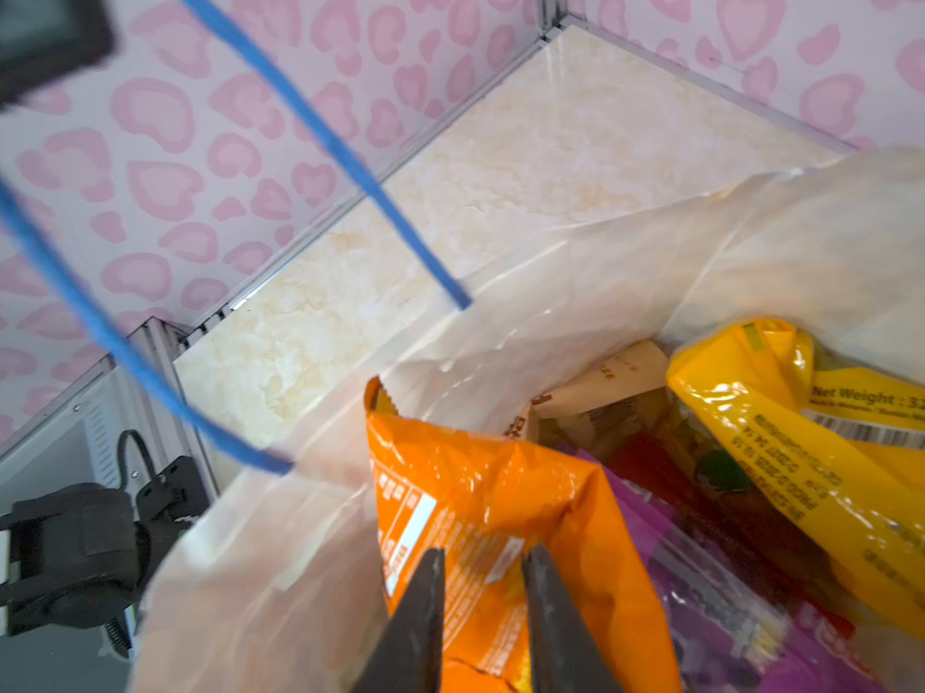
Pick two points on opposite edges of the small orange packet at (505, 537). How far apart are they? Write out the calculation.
Real size: about 6.9 cm
Opposite edges: (381, 550), (625, 525)
Size in the image = sqrt((625 - 381)^2 + (550 - 525)^2) = 245 px
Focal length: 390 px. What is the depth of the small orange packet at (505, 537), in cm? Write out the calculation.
Depth = focal length * real size / size in the image = 390 * 6.9 / 245 = 11.0 cm
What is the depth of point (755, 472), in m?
0.14
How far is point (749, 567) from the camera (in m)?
0.16
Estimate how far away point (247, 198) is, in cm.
52.3
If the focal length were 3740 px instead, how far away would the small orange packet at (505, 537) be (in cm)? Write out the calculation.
Depth = focal length * real size / size in the image = 3740 * 6.9 / 245 = 105.3 cm
